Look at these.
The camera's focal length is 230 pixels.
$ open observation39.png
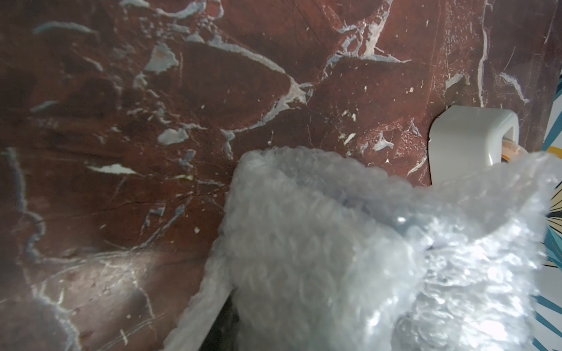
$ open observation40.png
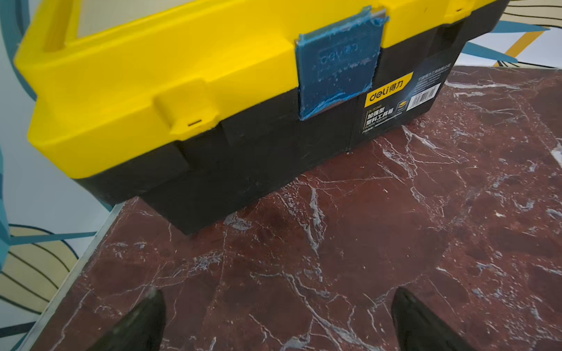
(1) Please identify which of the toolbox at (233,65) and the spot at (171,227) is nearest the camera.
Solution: toolbox at (233,65)
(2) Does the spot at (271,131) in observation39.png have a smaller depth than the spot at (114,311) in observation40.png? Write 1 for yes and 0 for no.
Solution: 1
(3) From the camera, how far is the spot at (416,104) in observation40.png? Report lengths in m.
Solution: 0.265
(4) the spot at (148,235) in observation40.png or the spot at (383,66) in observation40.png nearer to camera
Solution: spot at (383,66) in observation40.png
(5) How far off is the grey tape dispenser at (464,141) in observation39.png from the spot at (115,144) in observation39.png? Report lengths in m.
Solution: 0.252
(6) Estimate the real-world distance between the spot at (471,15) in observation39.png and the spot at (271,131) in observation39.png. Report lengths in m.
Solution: 0.242
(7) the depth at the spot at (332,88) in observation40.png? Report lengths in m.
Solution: 0.166
